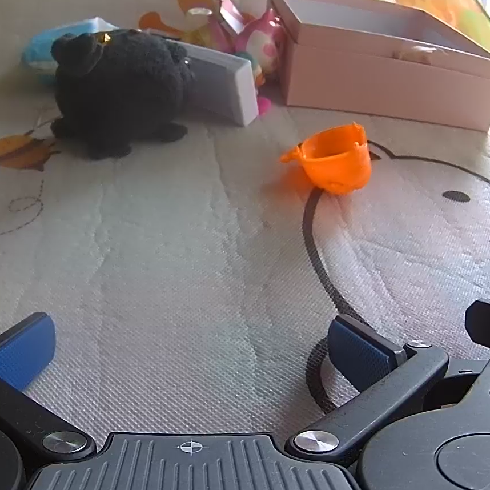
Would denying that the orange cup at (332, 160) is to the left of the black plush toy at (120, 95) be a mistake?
no
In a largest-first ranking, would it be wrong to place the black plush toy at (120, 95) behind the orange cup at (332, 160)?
yes
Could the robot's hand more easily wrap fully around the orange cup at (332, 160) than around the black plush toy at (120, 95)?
yes
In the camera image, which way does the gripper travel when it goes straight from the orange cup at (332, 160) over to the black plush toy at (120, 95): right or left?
left
